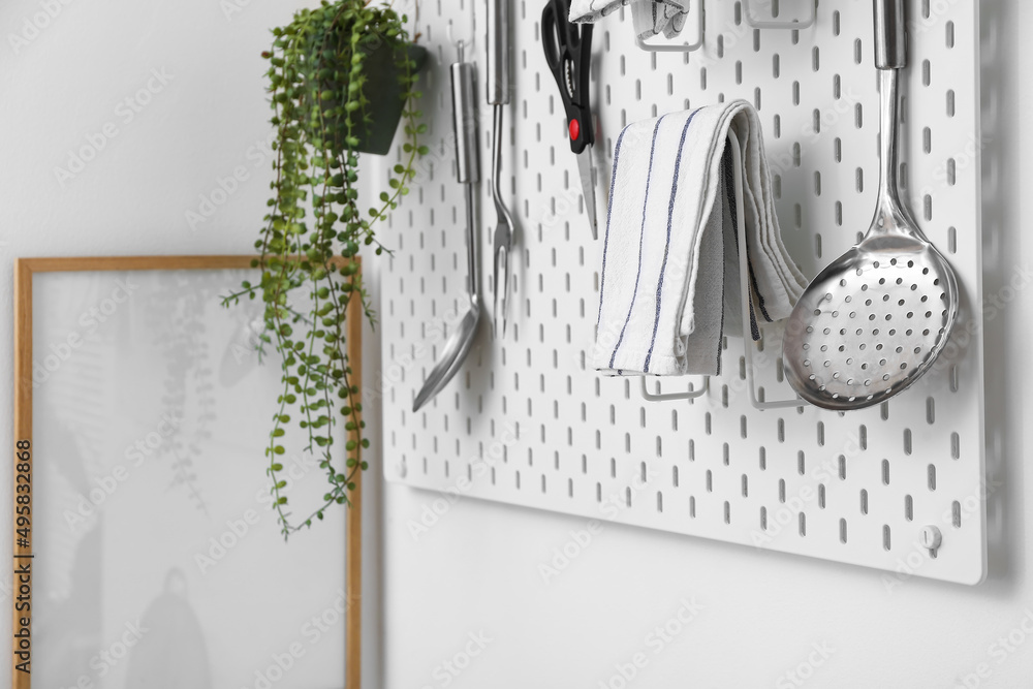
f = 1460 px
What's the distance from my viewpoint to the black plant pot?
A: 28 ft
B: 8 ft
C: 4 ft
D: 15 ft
C
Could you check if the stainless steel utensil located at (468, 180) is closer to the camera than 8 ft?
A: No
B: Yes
B
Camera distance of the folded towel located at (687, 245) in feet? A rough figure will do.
3 ft
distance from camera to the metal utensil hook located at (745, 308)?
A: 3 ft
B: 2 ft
A
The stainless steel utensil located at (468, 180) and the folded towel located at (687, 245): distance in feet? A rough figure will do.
1 ft
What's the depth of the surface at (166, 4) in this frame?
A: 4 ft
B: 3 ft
A
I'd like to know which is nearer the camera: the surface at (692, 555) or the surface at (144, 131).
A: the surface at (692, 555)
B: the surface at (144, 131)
A
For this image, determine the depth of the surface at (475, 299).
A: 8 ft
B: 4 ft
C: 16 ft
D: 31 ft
B
